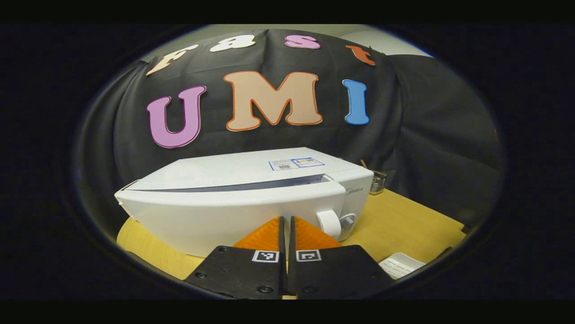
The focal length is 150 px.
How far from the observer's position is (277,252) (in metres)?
0.075

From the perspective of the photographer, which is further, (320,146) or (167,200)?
(320,146)

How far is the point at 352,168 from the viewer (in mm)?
220

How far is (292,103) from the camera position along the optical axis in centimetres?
47.8

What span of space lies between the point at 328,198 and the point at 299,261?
0.101 m

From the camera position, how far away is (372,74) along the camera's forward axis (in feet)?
1.630

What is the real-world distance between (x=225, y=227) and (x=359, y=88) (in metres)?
0.740

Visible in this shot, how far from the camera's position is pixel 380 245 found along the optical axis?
0.784 ft

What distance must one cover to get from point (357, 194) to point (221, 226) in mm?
200

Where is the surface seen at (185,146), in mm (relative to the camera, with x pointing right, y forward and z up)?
(-374, 427, 79)

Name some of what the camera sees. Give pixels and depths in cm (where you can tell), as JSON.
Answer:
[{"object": "small metal jar", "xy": [378, 182], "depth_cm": 48.2}, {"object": "white microwave", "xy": [233, 198], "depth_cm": 14.0}, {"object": "wooden table", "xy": [404, 220]}]

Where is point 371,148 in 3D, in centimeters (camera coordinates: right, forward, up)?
(42.2, 62.3, 9.4)

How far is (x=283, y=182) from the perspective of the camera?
186mm

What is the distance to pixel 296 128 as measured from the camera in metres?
0.516

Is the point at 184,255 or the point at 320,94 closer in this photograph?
the point at 184,255

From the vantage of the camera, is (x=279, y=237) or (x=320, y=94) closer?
(x=279, y=237)

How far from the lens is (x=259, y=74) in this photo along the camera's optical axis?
1.349ft

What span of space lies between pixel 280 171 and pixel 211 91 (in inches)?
17.04
